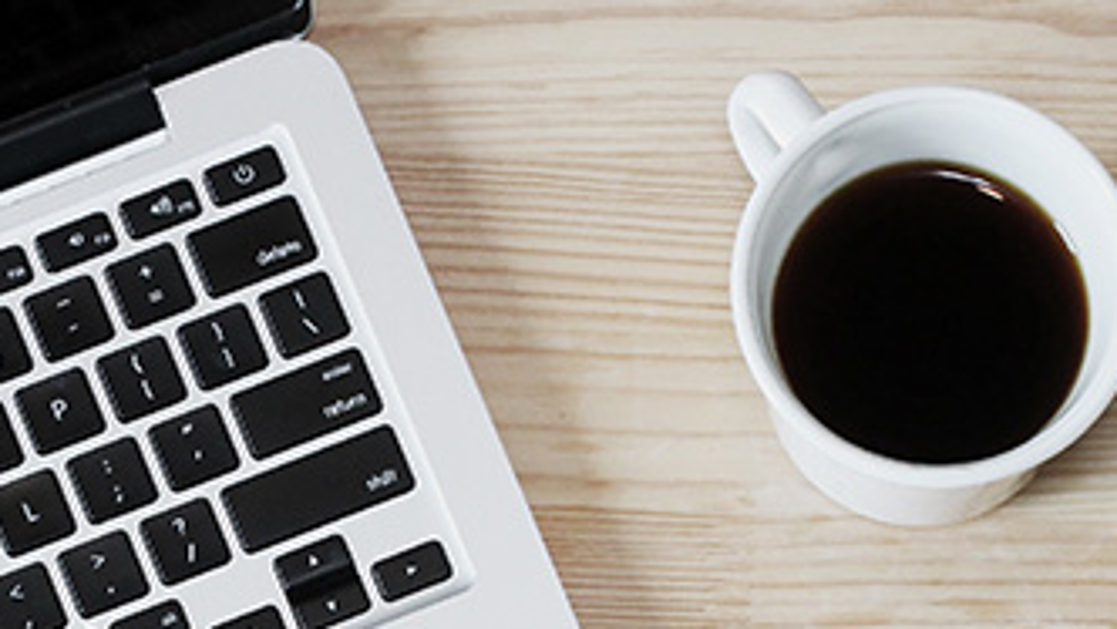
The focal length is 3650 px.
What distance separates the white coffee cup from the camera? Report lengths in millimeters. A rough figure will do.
765
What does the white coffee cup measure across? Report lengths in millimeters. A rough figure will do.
84
